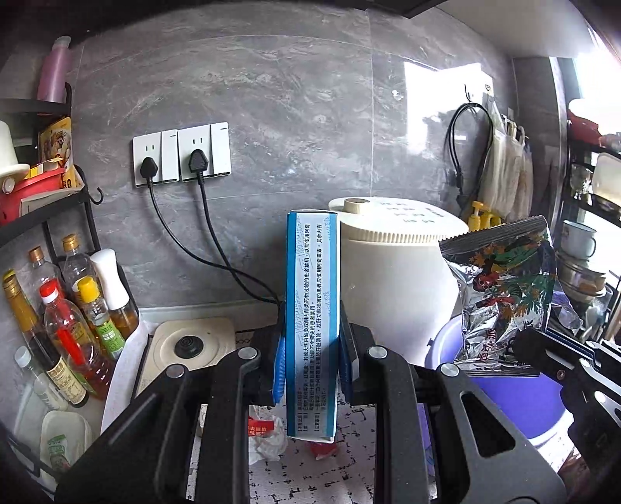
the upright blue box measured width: 2.2 centimeters
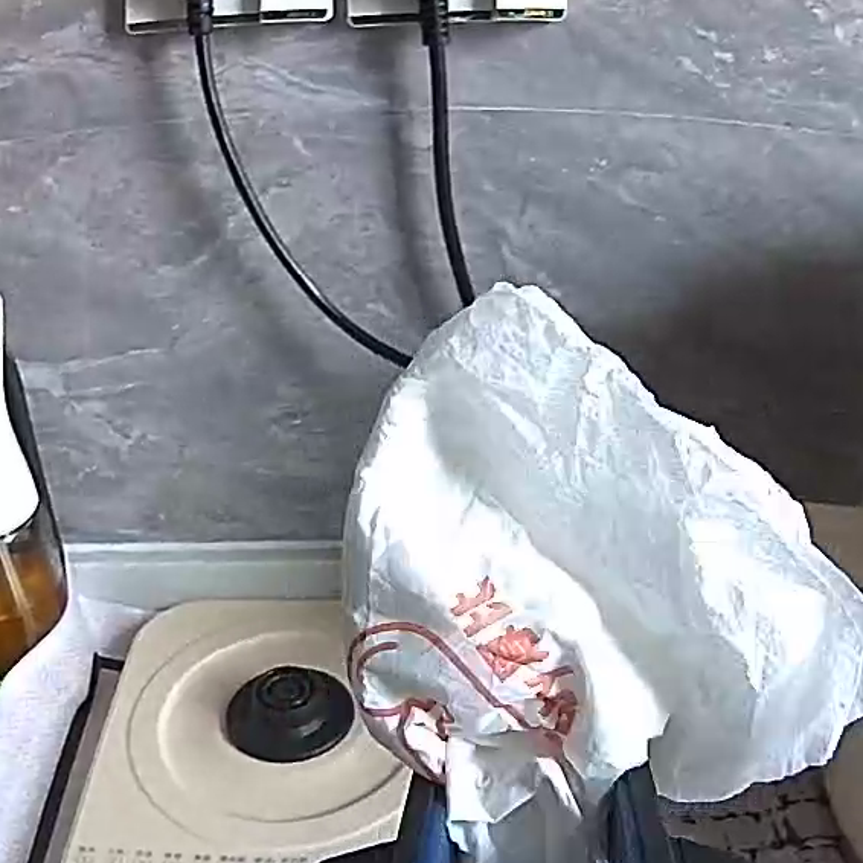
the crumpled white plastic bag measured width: 5.4 centimeters
